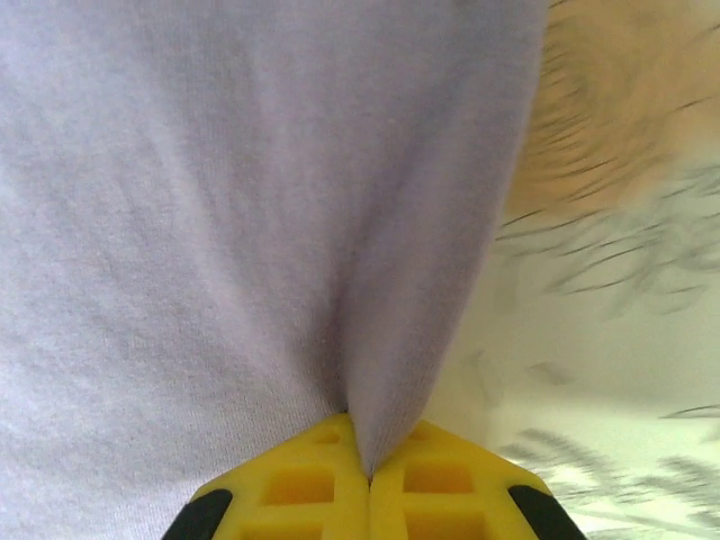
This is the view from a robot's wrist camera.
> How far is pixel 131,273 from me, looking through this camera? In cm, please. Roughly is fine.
10 cm
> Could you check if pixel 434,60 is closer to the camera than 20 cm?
Yes
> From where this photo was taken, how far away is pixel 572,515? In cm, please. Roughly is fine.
9 cm
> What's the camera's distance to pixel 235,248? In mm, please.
92 mm
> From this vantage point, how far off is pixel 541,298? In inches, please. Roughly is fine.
3 in
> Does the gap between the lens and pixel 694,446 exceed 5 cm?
Yes
